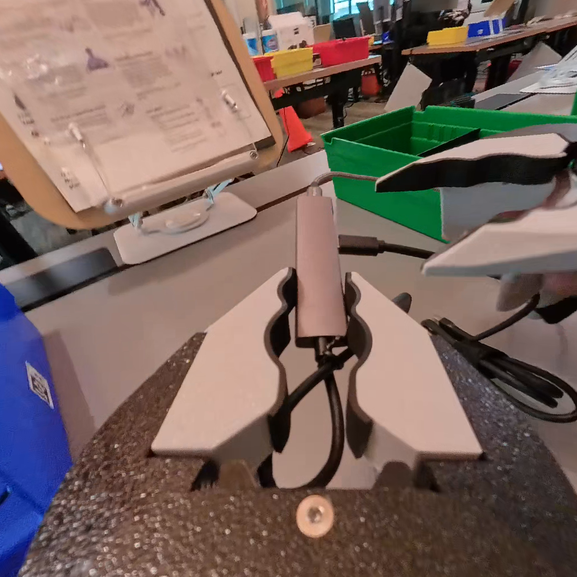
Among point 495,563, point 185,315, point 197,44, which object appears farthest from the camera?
point 197,44

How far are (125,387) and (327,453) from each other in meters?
0.20

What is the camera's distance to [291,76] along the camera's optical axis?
1.77m

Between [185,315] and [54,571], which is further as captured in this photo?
[185,315]

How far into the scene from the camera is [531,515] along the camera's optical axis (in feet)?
0.15

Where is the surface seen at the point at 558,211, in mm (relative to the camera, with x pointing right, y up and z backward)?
(110, 31, -116)

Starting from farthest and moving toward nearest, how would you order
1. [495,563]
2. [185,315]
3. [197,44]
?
[197,44], [185,315], [495,563]

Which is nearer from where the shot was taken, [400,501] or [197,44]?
[400,501]

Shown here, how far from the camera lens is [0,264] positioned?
161.3 centimetres

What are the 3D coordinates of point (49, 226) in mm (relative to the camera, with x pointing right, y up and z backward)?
(-1983, 504, -2836)

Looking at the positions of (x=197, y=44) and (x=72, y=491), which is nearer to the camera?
(x=72, y=491)

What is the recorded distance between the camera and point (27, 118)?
369mm

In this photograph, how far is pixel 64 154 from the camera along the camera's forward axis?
380 millimetres

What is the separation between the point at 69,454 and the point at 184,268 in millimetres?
259

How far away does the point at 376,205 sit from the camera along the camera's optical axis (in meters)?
0.47

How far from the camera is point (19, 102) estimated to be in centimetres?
36.7

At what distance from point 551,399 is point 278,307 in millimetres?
218

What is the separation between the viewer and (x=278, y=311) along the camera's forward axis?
0.347ft

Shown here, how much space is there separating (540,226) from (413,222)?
317 mm

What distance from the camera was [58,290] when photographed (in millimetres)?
467

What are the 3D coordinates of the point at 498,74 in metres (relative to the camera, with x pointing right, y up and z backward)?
(2.337, 2.353, -3.315)

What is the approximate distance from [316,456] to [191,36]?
0.53 meters

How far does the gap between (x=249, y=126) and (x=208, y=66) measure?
87mm
